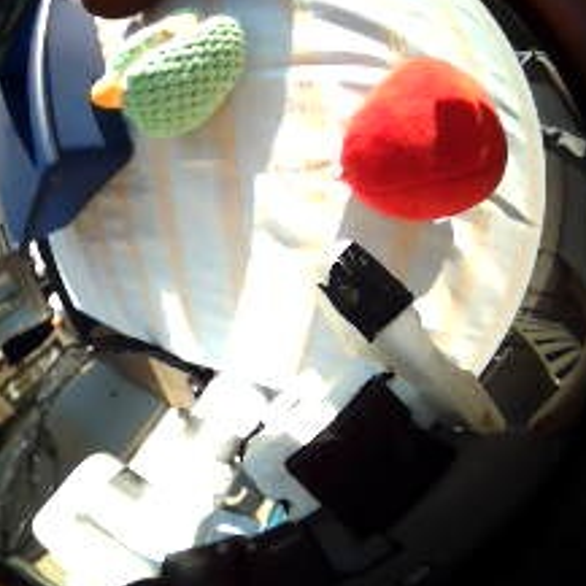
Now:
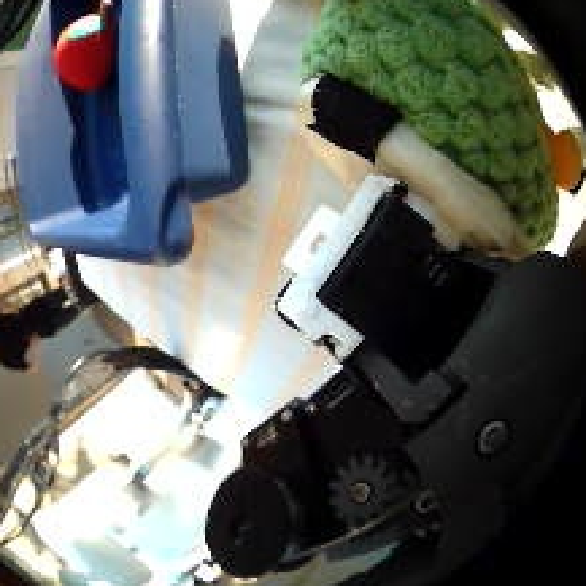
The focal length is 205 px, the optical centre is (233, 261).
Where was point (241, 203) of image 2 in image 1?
[137, 173]
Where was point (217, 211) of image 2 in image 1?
[126, 186]
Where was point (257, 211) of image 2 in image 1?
[148, 175]
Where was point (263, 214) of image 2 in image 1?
[150, 171]
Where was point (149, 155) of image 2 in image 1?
[38, 135]
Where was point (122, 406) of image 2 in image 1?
[163, 448]
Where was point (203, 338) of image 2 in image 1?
[159, 307]
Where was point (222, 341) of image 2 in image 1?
[171, 301]
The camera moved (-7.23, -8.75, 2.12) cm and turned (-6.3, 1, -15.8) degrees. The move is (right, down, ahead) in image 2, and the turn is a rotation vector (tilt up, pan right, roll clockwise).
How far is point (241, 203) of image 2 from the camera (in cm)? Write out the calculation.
In image 1: (137, 173)
Lens distortion: too large to triangulate
Depth ≈ 14.4 cm
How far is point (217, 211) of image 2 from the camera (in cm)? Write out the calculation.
In image 1: (126, 186)
Lens distortion: too large to triangulate
Depth ≈ 15.6 cm
